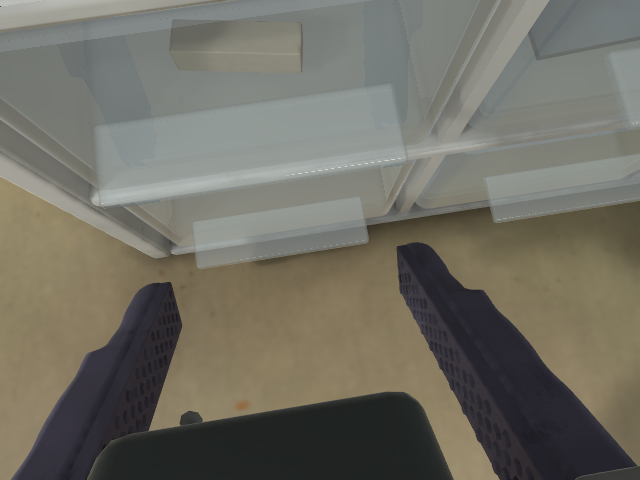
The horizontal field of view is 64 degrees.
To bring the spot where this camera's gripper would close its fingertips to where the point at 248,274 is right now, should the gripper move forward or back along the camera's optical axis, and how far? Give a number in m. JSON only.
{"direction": "forward", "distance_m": 0.039}

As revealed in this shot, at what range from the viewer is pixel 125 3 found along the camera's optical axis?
0.06m

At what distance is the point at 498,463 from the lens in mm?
95

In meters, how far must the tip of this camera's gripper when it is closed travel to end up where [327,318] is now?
0.04

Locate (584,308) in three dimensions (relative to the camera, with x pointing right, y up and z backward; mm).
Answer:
(106, -27, -204)

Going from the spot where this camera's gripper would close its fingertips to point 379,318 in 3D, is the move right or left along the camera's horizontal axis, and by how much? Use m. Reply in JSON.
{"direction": "right", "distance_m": 0.034}

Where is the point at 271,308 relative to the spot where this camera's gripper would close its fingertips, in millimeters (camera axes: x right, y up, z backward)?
(-9, -12, -36)

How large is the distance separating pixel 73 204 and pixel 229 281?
0.278 ft

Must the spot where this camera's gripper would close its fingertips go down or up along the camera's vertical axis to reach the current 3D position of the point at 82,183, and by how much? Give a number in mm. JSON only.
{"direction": "up", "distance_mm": 30}

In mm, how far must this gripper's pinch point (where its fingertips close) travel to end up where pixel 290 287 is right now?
38

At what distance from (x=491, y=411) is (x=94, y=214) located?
11.1 centimetres

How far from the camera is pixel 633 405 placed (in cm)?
19.6

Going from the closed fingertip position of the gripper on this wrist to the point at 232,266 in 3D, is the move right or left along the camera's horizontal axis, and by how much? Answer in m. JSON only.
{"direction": "left", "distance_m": 0.025}

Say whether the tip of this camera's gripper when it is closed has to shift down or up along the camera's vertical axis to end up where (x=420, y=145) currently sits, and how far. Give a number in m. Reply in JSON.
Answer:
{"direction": "up", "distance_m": 0.040}

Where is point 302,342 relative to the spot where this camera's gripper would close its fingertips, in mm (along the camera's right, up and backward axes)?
(4, -25, -33)

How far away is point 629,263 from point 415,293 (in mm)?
119

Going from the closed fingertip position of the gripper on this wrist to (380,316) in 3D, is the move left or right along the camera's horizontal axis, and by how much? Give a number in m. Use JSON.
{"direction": "right", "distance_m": 0.035}

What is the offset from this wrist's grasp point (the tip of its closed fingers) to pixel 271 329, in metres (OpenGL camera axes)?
(-0.009, -0.020, -0.034)

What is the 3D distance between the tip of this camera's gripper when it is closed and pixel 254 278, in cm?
4.1

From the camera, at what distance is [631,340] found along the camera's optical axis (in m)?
0.20
